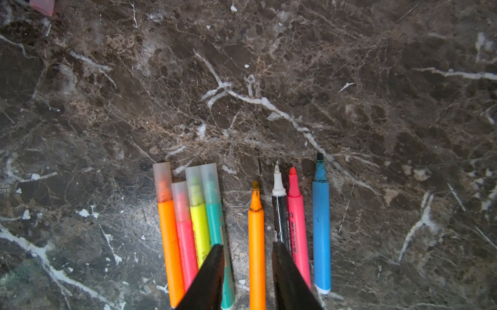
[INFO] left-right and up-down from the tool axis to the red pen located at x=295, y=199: 4.4cm right and 2.0cm down.
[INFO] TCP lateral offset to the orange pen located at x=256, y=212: 0.7cm right.
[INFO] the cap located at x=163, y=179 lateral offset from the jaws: 8.3cm left.
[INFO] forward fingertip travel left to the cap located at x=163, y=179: 7.7cm.
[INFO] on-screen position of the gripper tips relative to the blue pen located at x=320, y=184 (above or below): Below.
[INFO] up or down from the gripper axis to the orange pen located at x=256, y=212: Down.
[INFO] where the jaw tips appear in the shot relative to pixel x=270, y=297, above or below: Above.
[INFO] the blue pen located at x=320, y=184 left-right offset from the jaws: 6.6cm right.
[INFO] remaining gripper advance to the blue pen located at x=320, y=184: 7.1cm.
